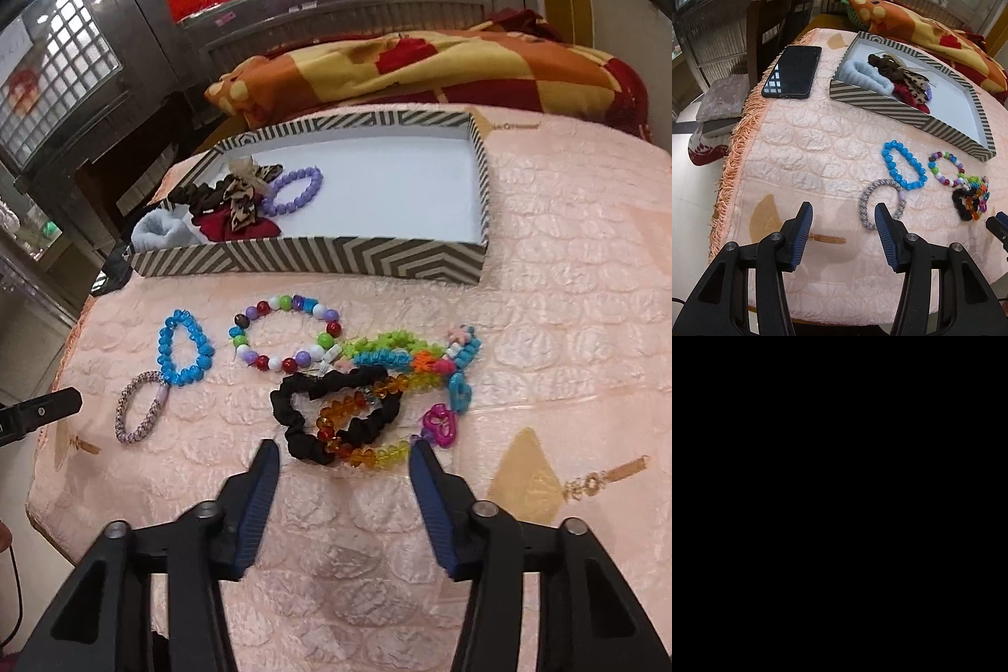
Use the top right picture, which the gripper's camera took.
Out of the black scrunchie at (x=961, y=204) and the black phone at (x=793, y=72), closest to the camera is the black scrunchie.
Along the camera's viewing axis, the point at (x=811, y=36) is 26.6 centimeters out.
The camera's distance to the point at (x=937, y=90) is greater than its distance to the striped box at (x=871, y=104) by 6.9 centimeters.
